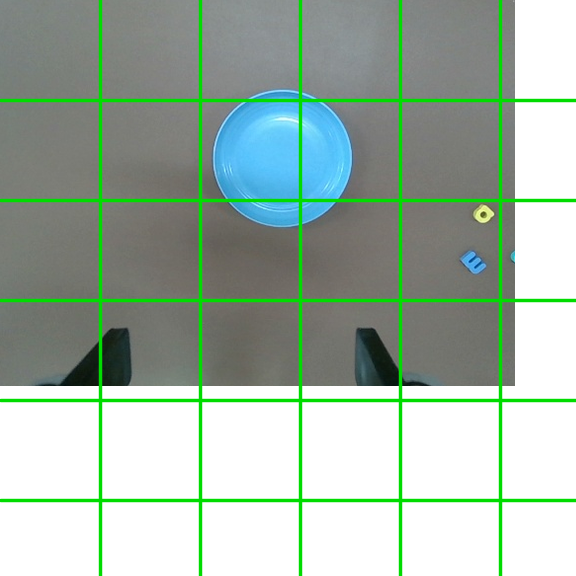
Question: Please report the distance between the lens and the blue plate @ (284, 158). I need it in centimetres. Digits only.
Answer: 56.0

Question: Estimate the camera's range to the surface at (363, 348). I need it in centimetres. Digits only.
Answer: 13.5

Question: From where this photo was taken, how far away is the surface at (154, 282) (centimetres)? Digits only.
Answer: 62.4

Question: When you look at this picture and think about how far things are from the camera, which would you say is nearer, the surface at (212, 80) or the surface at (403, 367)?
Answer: surface at (212, 80)

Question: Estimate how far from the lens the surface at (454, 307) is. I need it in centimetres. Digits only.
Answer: 61.3

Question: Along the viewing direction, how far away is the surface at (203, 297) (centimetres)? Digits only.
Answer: 62.7

